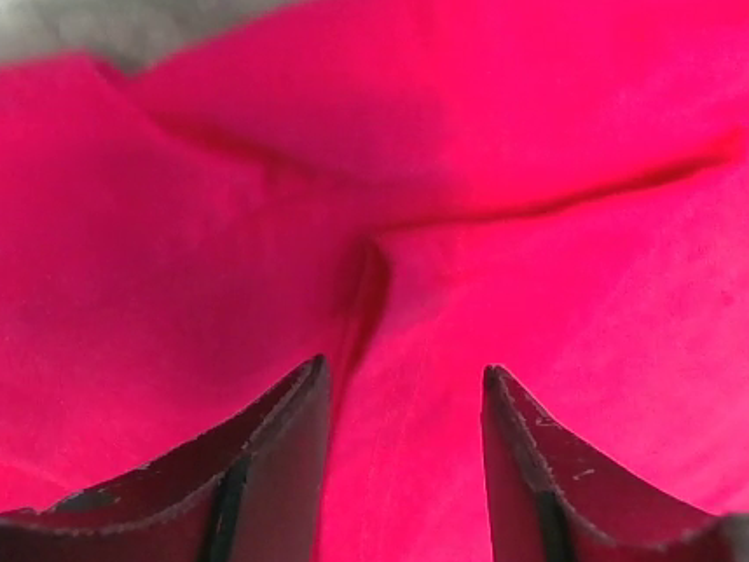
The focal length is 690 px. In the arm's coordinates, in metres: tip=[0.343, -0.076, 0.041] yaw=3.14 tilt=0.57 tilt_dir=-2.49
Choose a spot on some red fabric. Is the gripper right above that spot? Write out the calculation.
Red fabric: pixel (666, 170)
Spot straight below the gripper: (368, 329)
Gap right in the picture ≈ 0.086 m
Gap up in the picture ≈ 0.028 m
Picture right, in the arm's axes = (cos(yaw), sin(yaw)) = (cos(3.14), sin(3.14)) = (-1.000, 0.002)
Picture up, in the arm's axes = (-sin(yaw), cos(yaw)) = (-0.002, -1.000)
Move = gap right × picture right + gap up × picture up = 0.086 × (-1.000, 0.002) + 0.028 × (-0.002, -1.000) = (-0.086, -0.028) m
New position = tip + move = (0.343, -0.076) + (-0.086, -0.028) = (0.257, -0.104) m
Length of the move = √((-0.086)² + (-0.028)²) = 0.090 m
Lined up (within 0.02 m)? 0.090 ≥ 0.02, so no
